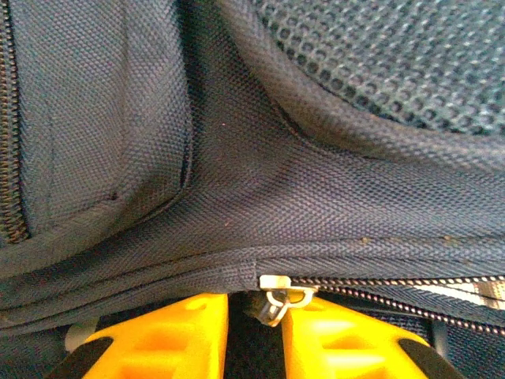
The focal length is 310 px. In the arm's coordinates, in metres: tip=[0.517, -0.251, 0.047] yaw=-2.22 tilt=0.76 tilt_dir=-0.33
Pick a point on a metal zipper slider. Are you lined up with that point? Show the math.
Metal zipper slider: at (278, 292)
Where the gripper would land, going straight down: (255, 305)
Gap right in the image ≈ 0.011 m
Gap up in the image ≈ 0.004 m
Image right, in the arm's axes = (cos(yaw), sin(yaw)) = (cos(-2.22), sin(-2.22)) = (-0.605, -0.797)
Image up, in the arm's axes = (-sin(yaw), cos(yaw)) = (0.797, -0.605)
Move = gap right · image right + gap up · image up = 0.011 · (-0.605, -0.797) + 0.004 · (0.797, -0.605) = (-0.003, -0.011) m
Target = tip + move = (0.517, -0.251) + (-0.003, -0.011) = (0.514, -0.262) m
Distance to move = √((-0.003)² + (-0.011)²) = 0.011 m
Lined up (within 0.02 m)? 0.011 < 0.02, so yes
